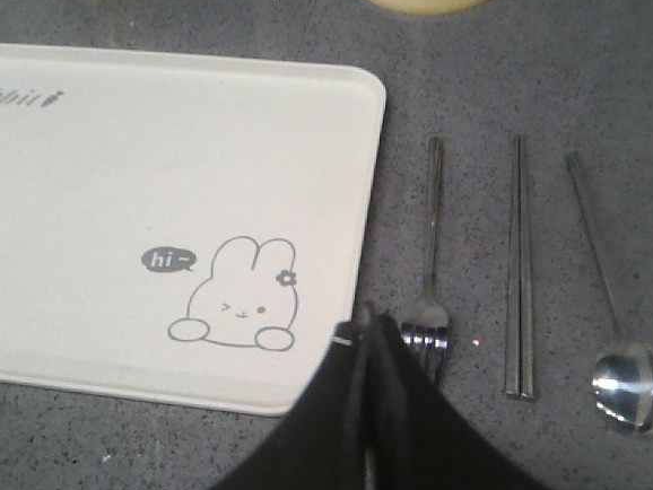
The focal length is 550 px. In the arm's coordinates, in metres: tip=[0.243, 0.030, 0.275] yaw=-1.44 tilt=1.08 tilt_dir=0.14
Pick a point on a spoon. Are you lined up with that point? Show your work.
Spoon: pixel (630, 379)
Spot straight below the gripper: below the picture
Gap right in the picture ~ 0.125 m
Gap up in the picture ~ 0.066 m
Picture right, in the arm's axes = (cos(yaw), sin(yaw)) = (cos(-1.44), sin(-1.44)) = (0.130, -0.991)
Picture up, in the arm's axes = (-sin(yaw), cos(yaw)) = (0.991, 0.130)
Move = gap right * picture right + gap up * picture up = 0.125 * (0.130, -0.991) + 0.066 * (0.991, 0.130) = (0.082, -0.115) m
Goal = tip + move = (0.243, 0.030) + (0.082, -0.115) = (0.325, -0.085) m
Length of the move = sqrt(0.082**2 + (-0.115)**2) = 0.141 m
Lined up (within 0.02 m)? 0.141 >= 0.02, so no
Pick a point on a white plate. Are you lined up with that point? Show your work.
White plate: pixel (147, 163)
Spot straight below the gripper: below the picture
Gap right in the picture ~ -0.150 m
Gap up in the picture ~ 0.219 m
Picture right, in the arm's axes = (cos(yaw), sin(yaw)) = (cos(-1.44), sin(-1.44)) = (0.130, -0.991)
Picture up, in the arm's axes = (-sin(yaw), cos(yaw)) = (0.991, 0.130)
Move = gap right * picture right + gap up * picture up = -0.150 * (0.130, -0.991) + 0.219 * (0.991, 0.130) = (0.198, 0.177) m
Goal = tip + move = (0.243, 0.030) + (0.198, 0.177) = (0.441, 0.207) m
Length of the move = sqrt(0.198**2 + 0.177**2) = 0.266 m
Lined up (within 0.02 m)? 0.266 >= 0.02, so no
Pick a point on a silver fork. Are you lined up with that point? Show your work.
Silver fork: pixel (425, 318)
Spot straight below the gripper: below the picture
Gap right in the picture ~ 0.026 m
Gap up in the picture ~ 0.101 m
Picture right, in the arm's axes = (cos(yaw), sin(yaw)) = (cos(-1.44), sin(-1.44)) = (0.130, -0.991)
Picture up, in the arm's axes = (-sin(yaw), cos(yaw)) = (0.991, 0.130)
Move = gap right * picture right + gap up * picture up = 0.026 * (0.130, -0.991) + 0.101 * (0.991, 0.130) = (0.103, -0.013) m
Goal = tip + move = (0.243, 0.030) + (0.103, -0.013) = (0.346, 0.017) m
Length of the move = sqrt(0.103**2 + (-0.013)**2) = 0.104 m
Lined up (within 0.02 m)? 0.104 >= 0.02, so no
